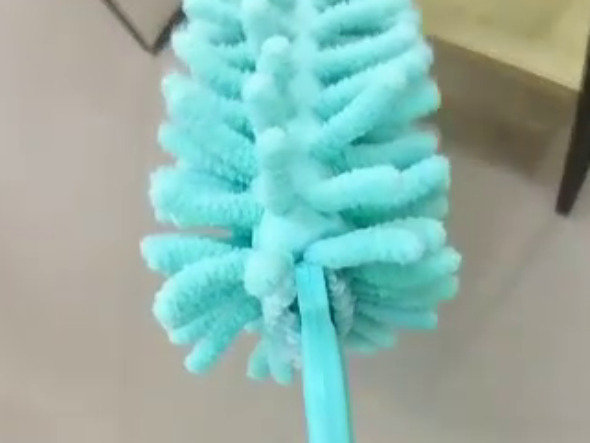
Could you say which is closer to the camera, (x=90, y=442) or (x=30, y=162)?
(x=90, y=442)

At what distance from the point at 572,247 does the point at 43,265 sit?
423 millimetres

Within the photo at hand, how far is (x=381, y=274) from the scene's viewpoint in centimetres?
14.8

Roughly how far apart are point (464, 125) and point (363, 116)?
37.4cm

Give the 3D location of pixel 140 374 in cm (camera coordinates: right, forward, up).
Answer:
(-11.8, 49.2, -11.4)

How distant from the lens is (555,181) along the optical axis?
455 millimetres

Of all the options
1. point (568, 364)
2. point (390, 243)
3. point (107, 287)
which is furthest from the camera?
point (107, 287)

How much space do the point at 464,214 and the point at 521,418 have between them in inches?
5.95

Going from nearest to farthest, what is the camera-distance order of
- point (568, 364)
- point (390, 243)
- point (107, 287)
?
point (390, 243) < point (568, 364) < point (107, 287)

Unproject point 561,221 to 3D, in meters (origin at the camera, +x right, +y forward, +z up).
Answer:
(0.185, 0.444, 0.004)

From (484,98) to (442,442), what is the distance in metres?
0.259

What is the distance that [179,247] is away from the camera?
0.508 ft

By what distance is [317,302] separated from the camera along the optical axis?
13.8 cm

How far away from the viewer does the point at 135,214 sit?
1.736 ft

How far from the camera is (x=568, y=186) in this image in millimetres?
413

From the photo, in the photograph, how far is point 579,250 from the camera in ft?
1.415

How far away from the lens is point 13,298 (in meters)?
0.554

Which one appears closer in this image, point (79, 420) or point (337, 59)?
point (337, 59)

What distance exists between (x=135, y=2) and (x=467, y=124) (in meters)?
0.338

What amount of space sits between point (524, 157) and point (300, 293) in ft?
1.230

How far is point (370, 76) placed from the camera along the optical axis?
14.8 cm

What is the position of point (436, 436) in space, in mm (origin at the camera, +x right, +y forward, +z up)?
(96, 429, -144)

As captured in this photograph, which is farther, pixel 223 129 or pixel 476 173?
pixel 476 173
